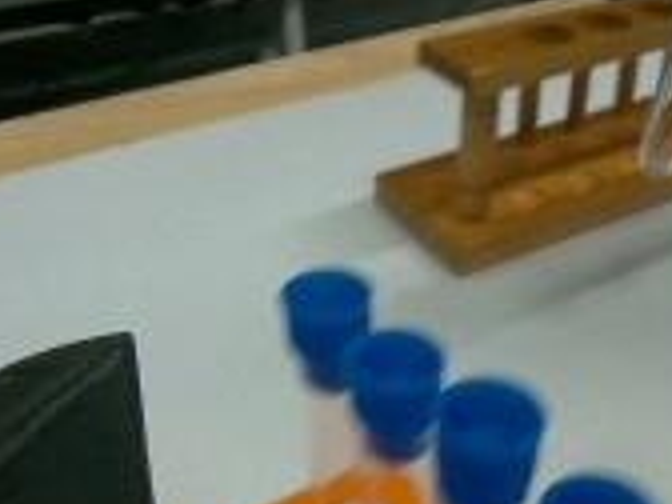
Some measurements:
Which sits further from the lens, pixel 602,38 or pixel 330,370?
Pixel 602,38.

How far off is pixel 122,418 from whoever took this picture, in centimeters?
8.6 cm.

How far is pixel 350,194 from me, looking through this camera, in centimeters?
40.4 cm.

